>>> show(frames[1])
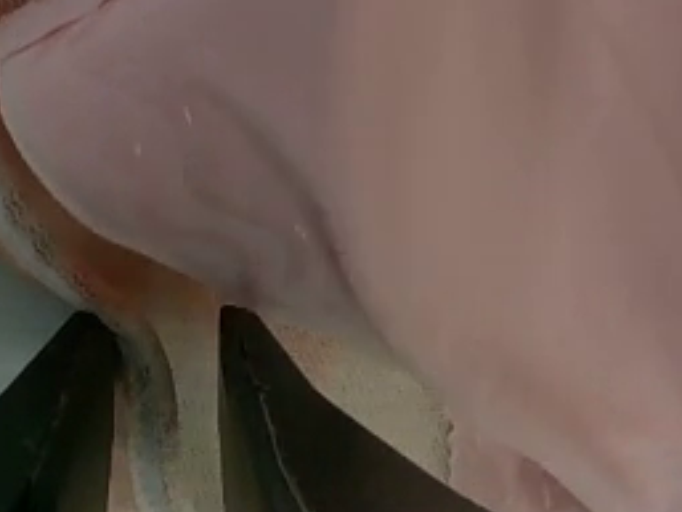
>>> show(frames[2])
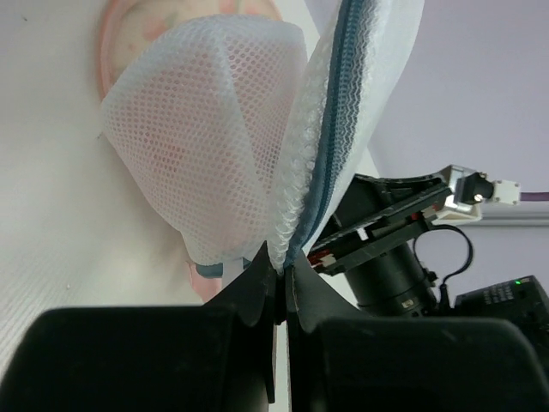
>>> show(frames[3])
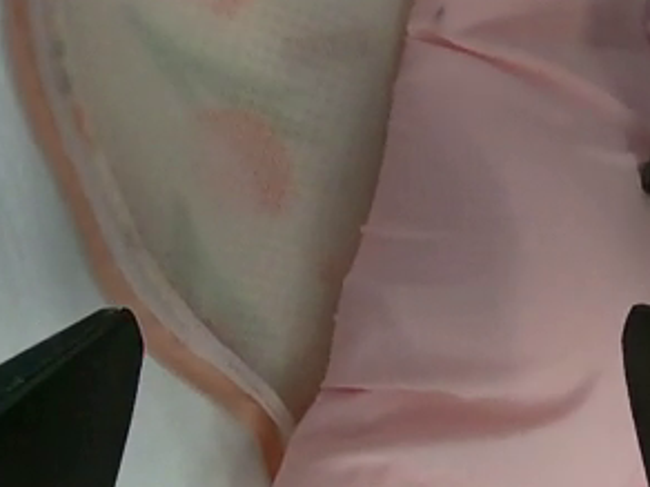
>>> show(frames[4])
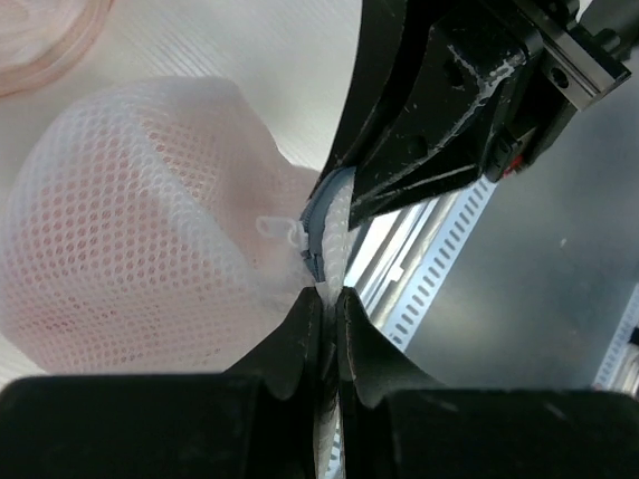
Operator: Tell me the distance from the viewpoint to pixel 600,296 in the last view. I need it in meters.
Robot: 0.589
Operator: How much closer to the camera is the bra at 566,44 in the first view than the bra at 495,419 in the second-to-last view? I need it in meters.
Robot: 0.062
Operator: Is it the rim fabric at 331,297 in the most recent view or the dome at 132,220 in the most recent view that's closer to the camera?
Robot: rim fabric
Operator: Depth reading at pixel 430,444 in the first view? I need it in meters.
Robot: 0.152
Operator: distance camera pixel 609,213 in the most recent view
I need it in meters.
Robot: 0.580
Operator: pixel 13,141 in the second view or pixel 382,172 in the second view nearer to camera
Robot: pixel 13,141 in the second view
